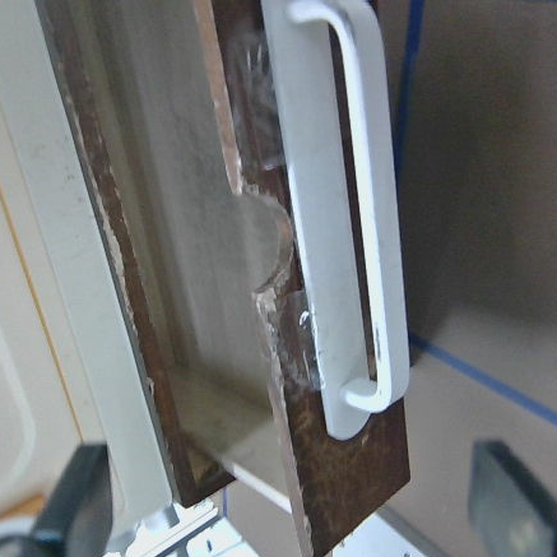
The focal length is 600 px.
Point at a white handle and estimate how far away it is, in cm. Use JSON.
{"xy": [296, 24], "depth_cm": 20.3}
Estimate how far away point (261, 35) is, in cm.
20.6
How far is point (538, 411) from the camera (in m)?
0.378
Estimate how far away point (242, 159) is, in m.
0.213
